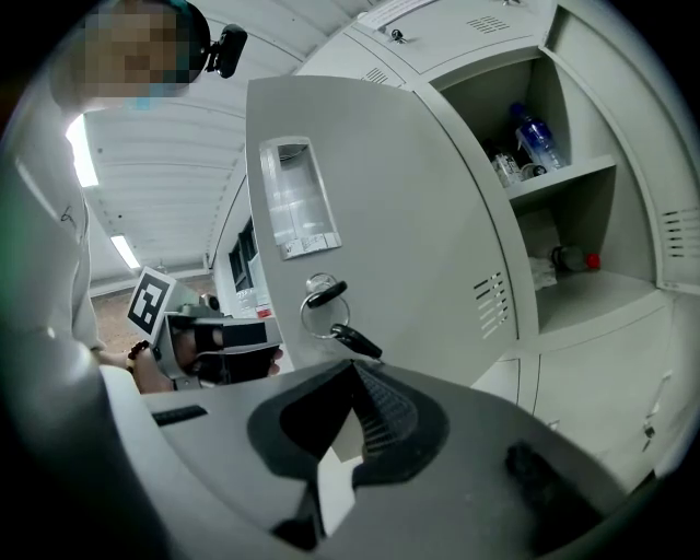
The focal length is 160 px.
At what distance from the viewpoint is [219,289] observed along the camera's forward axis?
10.726 feet

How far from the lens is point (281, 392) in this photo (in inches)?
2.46

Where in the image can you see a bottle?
[535,136]

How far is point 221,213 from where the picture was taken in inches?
90.20

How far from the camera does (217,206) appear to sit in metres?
2.19

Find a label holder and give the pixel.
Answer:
(295, 202)

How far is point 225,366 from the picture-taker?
14.5 centimetres

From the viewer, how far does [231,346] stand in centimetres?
12.3

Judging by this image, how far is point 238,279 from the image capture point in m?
3.09

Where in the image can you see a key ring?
(349,325)

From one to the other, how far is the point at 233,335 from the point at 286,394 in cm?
9.9

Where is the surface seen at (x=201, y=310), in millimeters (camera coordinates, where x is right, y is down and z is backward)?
(-170, 37, -149)

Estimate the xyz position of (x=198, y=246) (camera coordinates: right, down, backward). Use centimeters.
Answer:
(-348.8, -70.9, -296.7)

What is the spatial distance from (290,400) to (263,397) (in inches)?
0.51

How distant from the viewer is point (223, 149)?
4.378 feet
